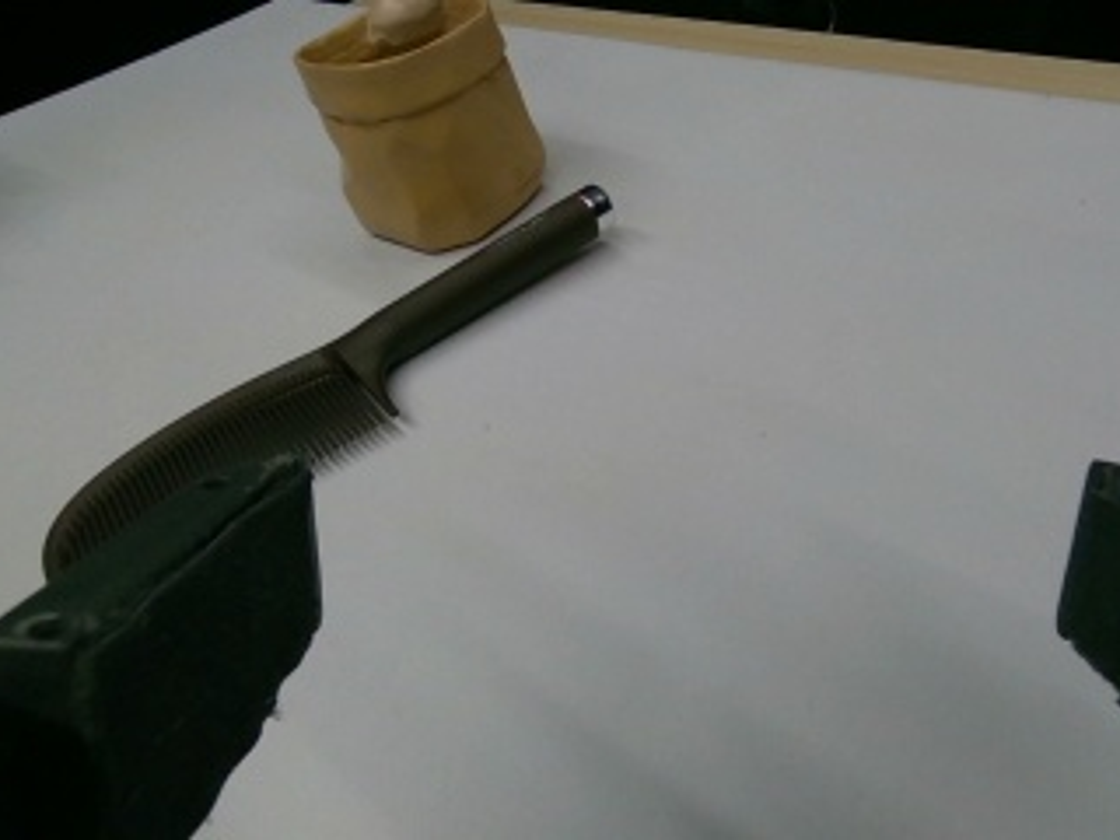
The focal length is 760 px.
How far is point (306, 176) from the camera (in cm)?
38.6
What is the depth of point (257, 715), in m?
0.074
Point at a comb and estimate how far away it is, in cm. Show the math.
Position in the image: (344, 376)
Opposite edges: (44, 563), (587, 251)
Size in pixels = sqrt((587 - 44)^2 + (563 - 251)^2) = 626 px
Real size: about 20.5 cm
Distance from the camera = focal length * real size / size in pixels = 760 * 20.5 / 626 = 24.9 cm
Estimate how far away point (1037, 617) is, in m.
0.165
